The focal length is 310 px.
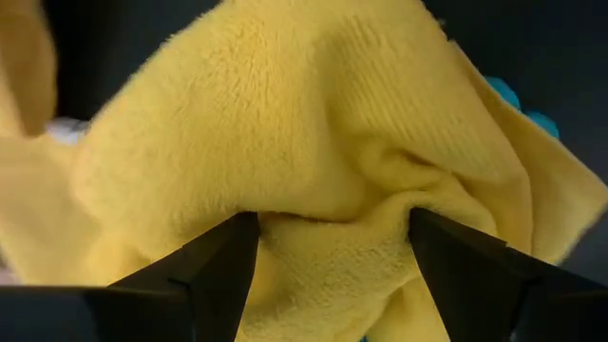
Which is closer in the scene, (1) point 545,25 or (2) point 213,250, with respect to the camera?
(2) point 213,250

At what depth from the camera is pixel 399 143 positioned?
9.3cm

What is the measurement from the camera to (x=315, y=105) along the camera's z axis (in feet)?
0.296

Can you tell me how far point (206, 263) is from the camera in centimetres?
6.7

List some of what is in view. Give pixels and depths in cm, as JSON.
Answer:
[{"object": "yellow cloth", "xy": [313, 142], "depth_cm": 9.1}]

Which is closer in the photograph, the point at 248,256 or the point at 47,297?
the point at 47,297

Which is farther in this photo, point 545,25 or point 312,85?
point 545,25

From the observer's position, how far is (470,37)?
0.385ft

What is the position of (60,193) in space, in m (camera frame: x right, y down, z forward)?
(-0.122, 0.010, 0.151)

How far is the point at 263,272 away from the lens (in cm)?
10.7

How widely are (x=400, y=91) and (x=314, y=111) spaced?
0.025m

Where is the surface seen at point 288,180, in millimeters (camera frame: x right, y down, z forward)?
(-6, 2, 93)

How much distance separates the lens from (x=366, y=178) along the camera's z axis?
101 mm

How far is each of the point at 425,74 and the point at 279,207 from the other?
0.192 ft

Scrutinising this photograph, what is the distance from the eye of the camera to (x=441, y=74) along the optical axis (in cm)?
8.9

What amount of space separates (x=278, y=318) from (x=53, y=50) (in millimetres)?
158

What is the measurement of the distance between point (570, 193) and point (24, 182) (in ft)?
0.755

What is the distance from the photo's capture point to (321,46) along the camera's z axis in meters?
0.087
